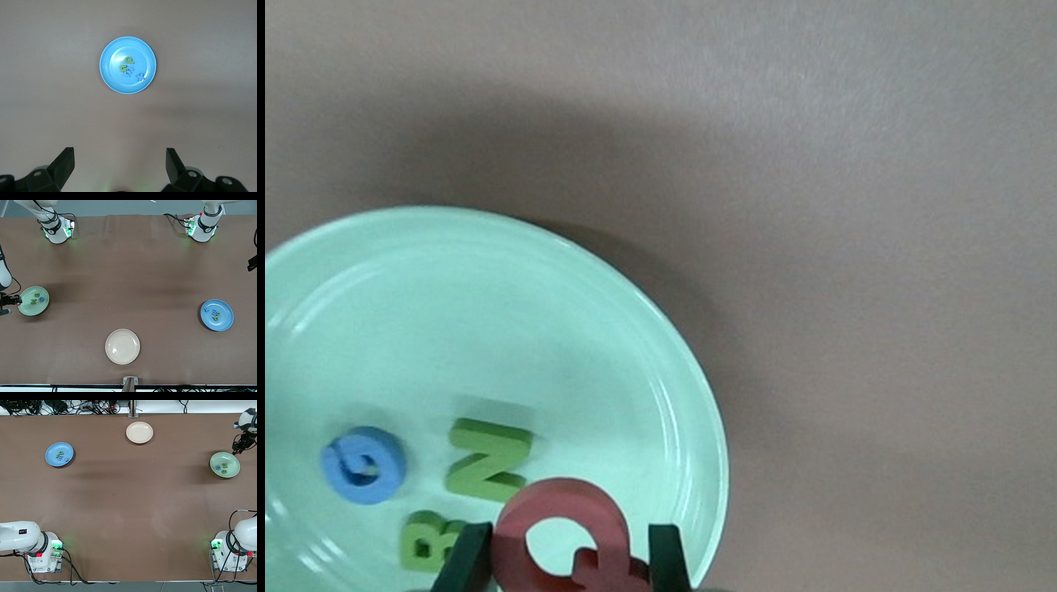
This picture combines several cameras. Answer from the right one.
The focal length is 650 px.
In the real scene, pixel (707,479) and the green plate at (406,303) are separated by 126 mm, point to point.
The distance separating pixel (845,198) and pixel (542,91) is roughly 108 mm.
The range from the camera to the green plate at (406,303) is 230 mm.
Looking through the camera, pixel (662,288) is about 233 mm away.
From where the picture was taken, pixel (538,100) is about 216 mm away.
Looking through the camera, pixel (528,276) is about 226 mm away.
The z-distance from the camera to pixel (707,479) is 231 mm.
